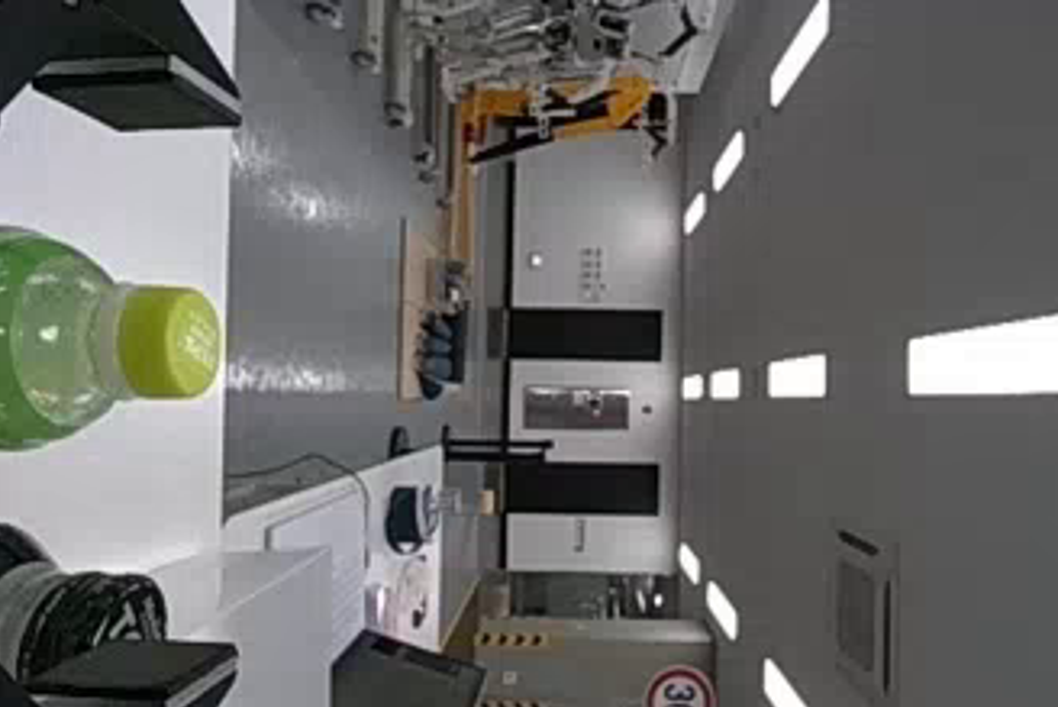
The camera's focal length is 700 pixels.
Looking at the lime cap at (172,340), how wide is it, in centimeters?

Approx. 2.5 centimeters.

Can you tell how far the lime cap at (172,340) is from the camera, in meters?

Approx. 0.173 meters.

